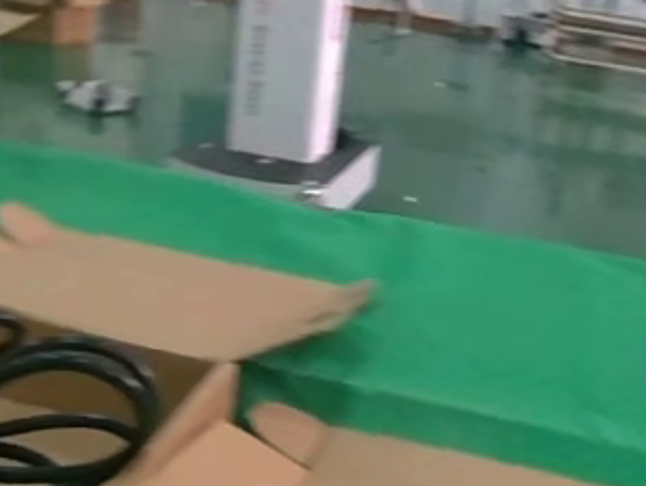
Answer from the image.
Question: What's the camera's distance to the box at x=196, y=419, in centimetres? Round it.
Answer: It's about 39 cm away.

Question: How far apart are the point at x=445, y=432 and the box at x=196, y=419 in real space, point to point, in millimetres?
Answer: 155 mm or so.

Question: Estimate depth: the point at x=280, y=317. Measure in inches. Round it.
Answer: It's roughly 21 in from the lens.

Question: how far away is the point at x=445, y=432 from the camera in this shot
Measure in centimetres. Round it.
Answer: Around 48 cm.

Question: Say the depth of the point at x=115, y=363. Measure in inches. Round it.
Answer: Depth: 14 in.

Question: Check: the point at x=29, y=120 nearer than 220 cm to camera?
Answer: Nope.

